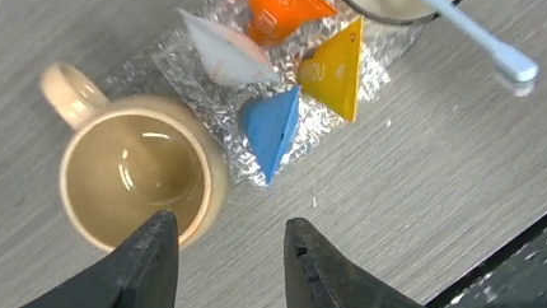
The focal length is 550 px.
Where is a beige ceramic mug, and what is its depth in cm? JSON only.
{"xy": [141, 161], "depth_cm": 38.7}
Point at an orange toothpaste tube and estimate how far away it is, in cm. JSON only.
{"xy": [288, 4], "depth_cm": 25.9}
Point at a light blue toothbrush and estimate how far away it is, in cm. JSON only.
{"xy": [517, 65], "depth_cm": 24.5}
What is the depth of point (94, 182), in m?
0.350
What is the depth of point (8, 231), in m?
0.403
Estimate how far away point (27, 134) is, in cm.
39.5
